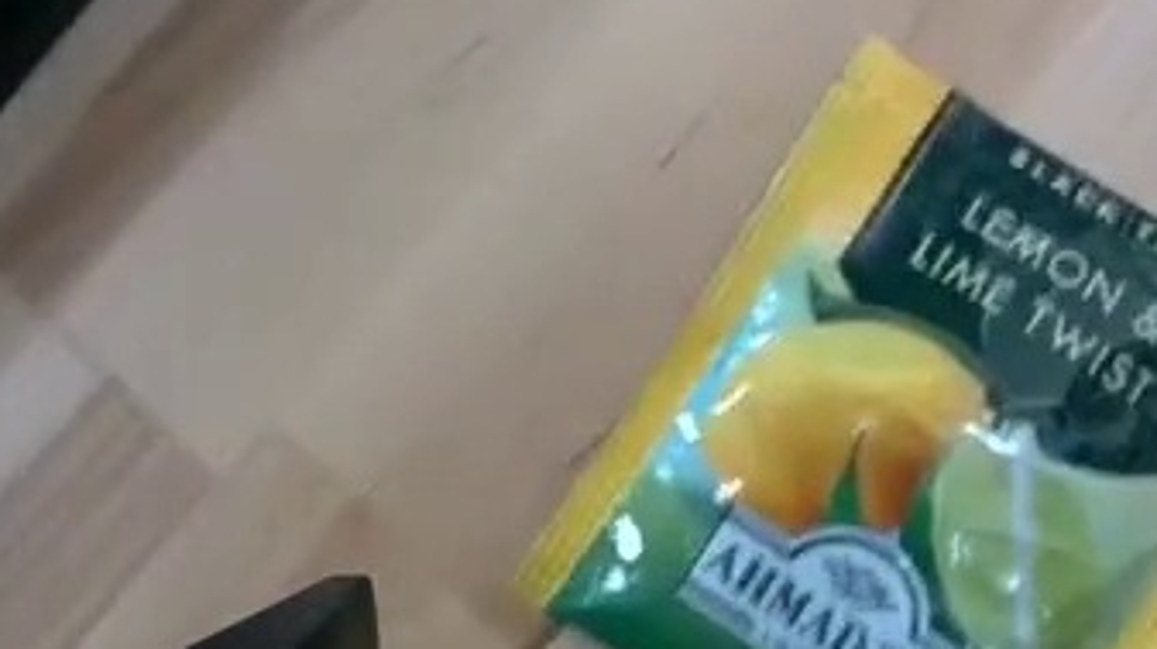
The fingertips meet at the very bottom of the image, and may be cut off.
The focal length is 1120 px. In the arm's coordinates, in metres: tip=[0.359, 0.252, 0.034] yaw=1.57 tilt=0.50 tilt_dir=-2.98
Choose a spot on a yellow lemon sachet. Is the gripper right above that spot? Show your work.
Yellow lemon sachet: pixel (935, 465)
Going straight down, the gripper lands at: (792, 629)
Offset right in the image: about 0.016 m
Offset up in the image: about 0.018 m
Image right, in the arm's axes = (cos(yaw), sin(yaw)) = (cos(1.57), sin(1.57)) = (0.001, 1.000)
Image up, in the arm's axes = (-sin(yaw), cos(yaw)) = (-1.000, 0.001)
Move = offset right * image right + offset up * image up = 0.016 * (0.001, 1.000) + 0.018 * (-1.000, 0.001) = (-0.018, 0.016) m
New position = tip + move = (0.359, 0.252) + (-0.018, 0.016) = (0.341, 0.268) m
Length of the move = sqrt((-0.018)^2 + 0.016^2) = 0.024 m
Lined up (within 0.02 m)? 0.024 >= 0.02, so no
